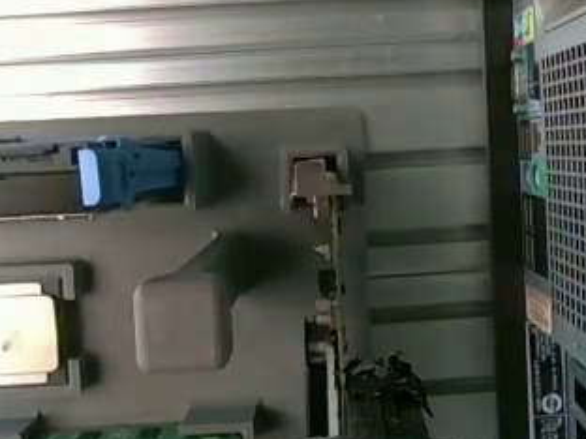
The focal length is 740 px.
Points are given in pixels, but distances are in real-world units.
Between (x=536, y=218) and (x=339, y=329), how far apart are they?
10.9 cm

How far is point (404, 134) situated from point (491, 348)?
12.0cm

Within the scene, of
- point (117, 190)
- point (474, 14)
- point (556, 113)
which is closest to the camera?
point (117, 190)

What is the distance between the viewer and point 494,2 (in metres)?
0.35

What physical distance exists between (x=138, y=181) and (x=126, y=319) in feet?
0.45

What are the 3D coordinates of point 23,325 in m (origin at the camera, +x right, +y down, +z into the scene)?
(-0.129, 0.050, 0.367)

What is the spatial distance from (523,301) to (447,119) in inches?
3.88

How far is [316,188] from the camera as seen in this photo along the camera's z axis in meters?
0.25

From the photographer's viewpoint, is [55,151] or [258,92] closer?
[55,151]

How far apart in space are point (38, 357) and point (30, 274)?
0.04m

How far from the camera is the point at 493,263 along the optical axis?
0.36 metres

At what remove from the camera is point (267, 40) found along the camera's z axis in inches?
14.66

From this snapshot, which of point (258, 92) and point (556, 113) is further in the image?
point (258, 92)

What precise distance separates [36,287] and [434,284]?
19.7 centimetres

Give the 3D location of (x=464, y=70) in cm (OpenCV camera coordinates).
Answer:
(8.8, -7.6, 36.9)

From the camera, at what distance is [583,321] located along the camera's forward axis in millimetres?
282

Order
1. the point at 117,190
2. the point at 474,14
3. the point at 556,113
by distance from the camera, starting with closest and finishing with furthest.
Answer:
the point at 117,190
the point at 556,113
the point at 474,14

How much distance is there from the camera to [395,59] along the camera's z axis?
1.215 ft

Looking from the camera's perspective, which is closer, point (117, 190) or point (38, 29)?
point (117, 190)

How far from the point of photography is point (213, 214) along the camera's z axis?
375 mm

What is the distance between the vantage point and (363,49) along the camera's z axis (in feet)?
1.22

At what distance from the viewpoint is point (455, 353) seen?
0.38 meters

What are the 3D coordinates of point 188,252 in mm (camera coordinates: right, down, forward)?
(-52, 16, 377)
